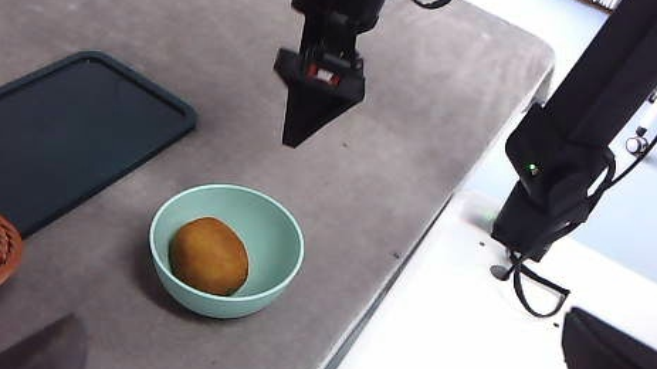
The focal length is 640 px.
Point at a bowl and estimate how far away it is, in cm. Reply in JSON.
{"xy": [270, 233], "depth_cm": 54.8}
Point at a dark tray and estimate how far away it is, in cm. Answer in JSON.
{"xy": [34, 145], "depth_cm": 59.8}
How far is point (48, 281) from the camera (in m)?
0.499
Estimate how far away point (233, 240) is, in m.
0.523
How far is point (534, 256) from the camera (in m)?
0.638
